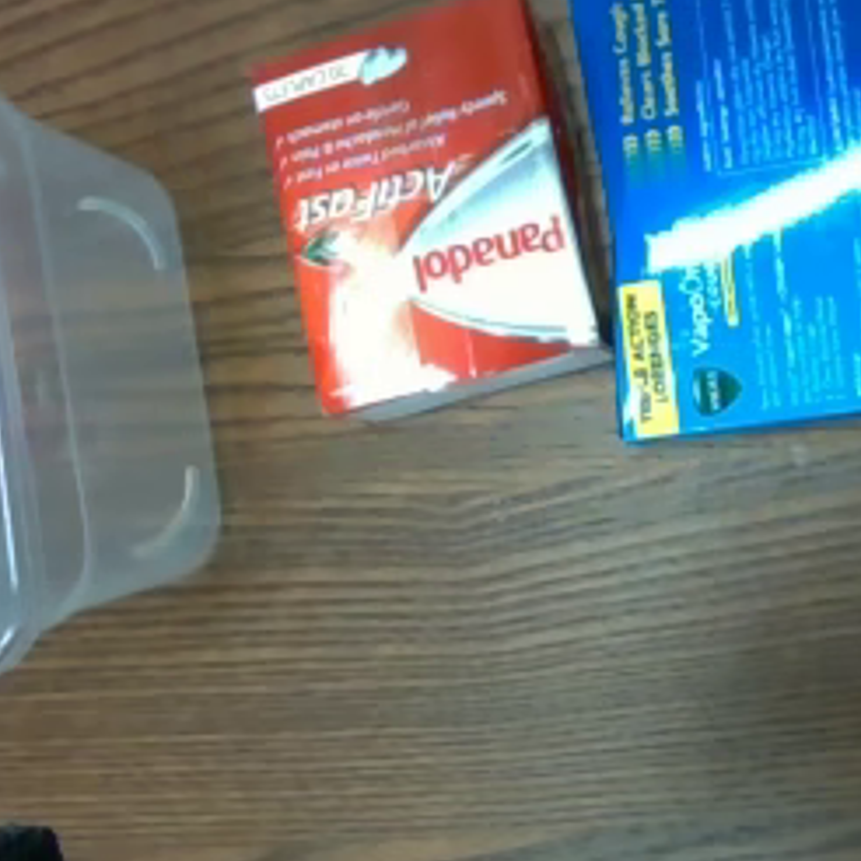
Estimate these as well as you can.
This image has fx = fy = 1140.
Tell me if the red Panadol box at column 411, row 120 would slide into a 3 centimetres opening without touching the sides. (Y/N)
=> N.
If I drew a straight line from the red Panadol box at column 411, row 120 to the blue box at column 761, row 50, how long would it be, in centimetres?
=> 8.2 centimetres.
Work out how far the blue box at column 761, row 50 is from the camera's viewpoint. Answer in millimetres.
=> 249 millimetres.
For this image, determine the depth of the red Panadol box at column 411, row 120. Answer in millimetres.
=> 266 millimetres.
